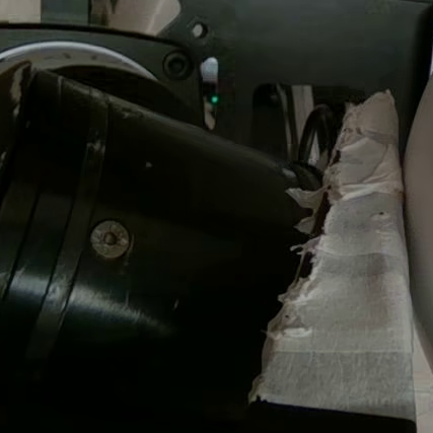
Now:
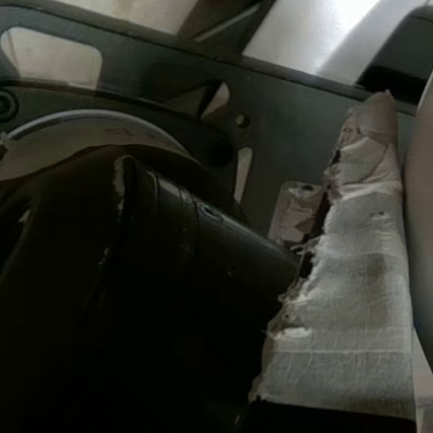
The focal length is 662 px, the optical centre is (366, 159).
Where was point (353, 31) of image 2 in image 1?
out of view
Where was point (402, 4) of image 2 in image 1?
out of view
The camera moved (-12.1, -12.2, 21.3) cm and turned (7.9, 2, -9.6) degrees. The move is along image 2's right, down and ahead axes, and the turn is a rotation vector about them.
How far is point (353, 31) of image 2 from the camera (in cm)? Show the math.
In image 1: out of view, so can't triangulate
Estimated depth ~ 51.1 cm
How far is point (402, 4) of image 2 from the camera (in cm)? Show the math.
In image 1: out of view, so can't triangulate
Estimated depth ~ 51.4 cm
